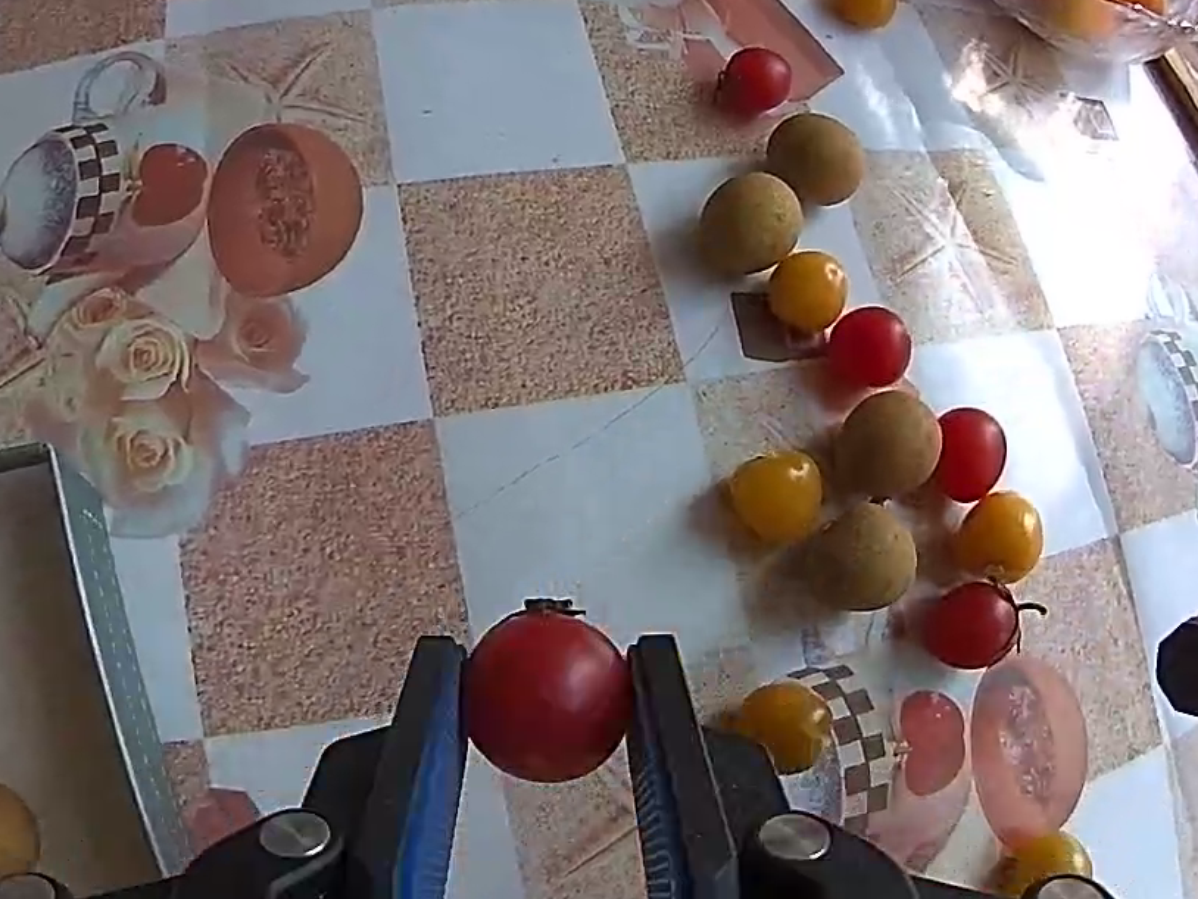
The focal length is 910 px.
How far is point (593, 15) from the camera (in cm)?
25.6
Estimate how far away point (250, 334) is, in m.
0.210
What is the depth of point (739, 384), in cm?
22.4
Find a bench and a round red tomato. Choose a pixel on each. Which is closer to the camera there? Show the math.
Bench: at (481, 339), depth ≈ 21.7 cm
Round red tomato: at (548, 699), depth ≈ 11.4 cm
Compare the depths: 11.4 < 21.7
Answer: round red tomato
